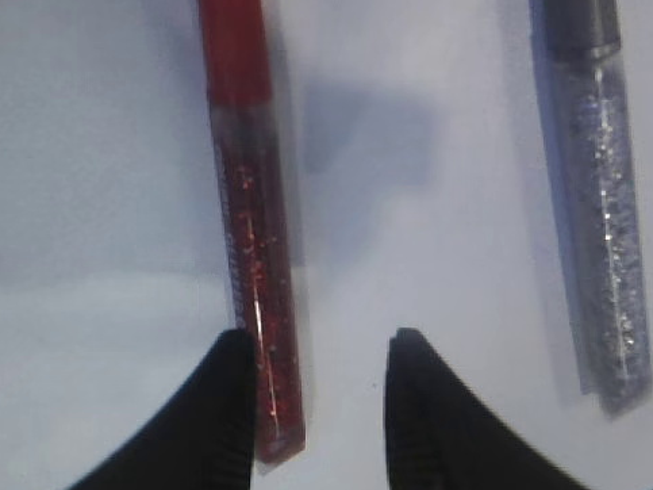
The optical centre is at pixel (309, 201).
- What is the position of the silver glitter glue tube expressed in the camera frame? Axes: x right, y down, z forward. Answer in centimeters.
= (5.5, -3.6, 13.5)
